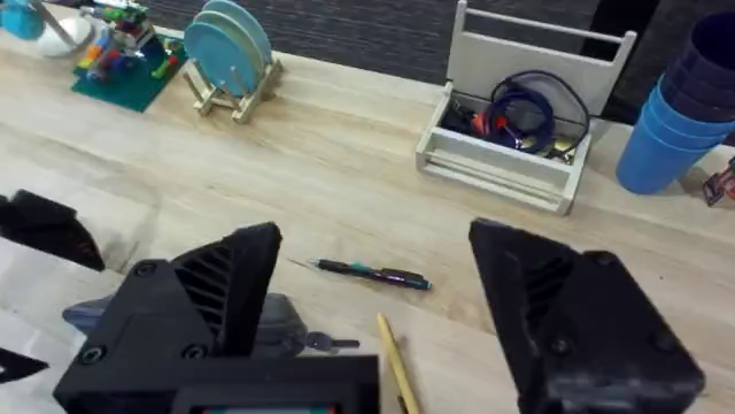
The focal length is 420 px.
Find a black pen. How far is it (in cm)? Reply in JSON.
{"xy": [373, 273], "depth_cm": 47.1}
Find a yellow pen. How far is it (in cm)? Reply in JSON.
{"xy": [396, 368], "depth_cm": 42.0}
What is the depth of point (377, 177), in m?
0.545
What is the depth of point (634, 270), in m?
0.447
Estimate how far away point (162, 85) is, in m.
0.682
